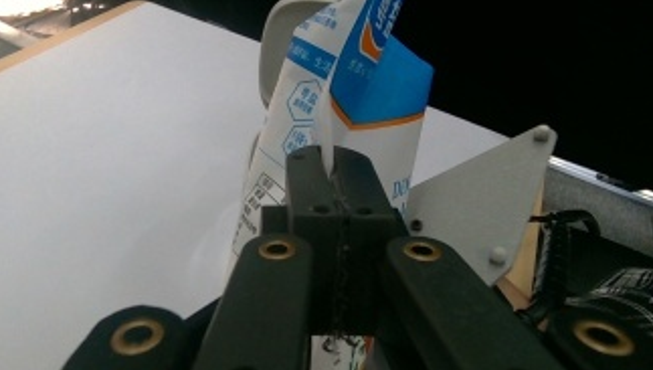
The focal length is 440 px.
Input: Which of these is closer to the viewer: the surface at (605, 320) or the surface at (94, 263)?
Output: surface at (605, 320)
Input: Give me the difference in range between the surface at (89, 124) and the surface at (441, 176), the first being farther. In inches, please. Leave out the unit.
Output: 8.9
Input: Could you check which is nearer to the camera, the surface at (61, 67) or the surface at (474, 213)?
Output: surface at (474, 213)
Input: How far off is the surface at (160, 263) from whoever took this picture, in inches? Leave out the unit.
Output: 12.2
